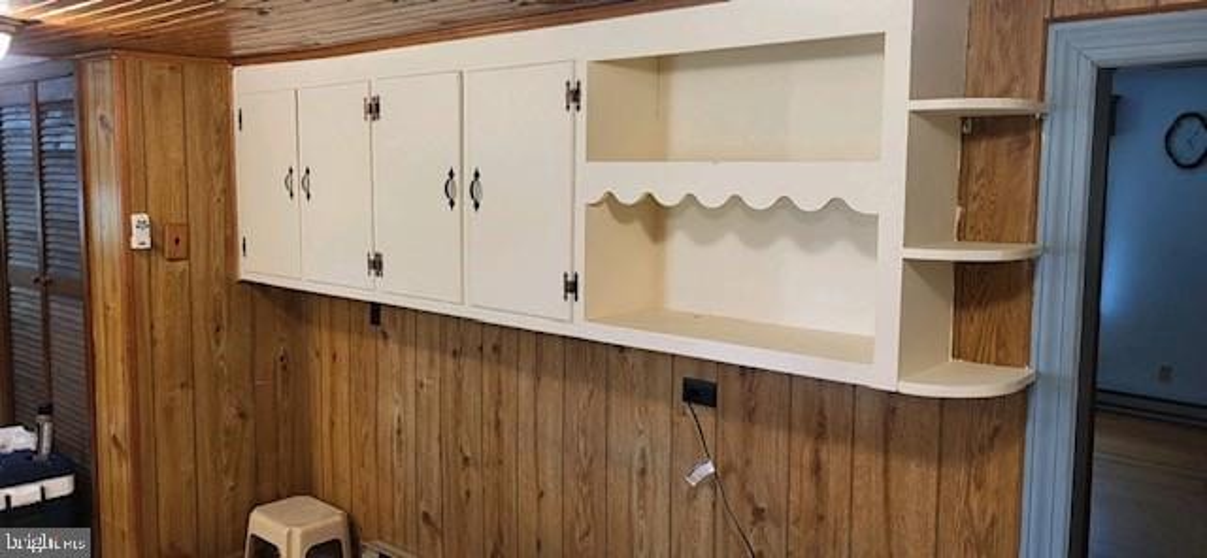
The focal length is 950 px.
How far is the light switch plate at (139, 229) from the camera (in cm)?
339.8
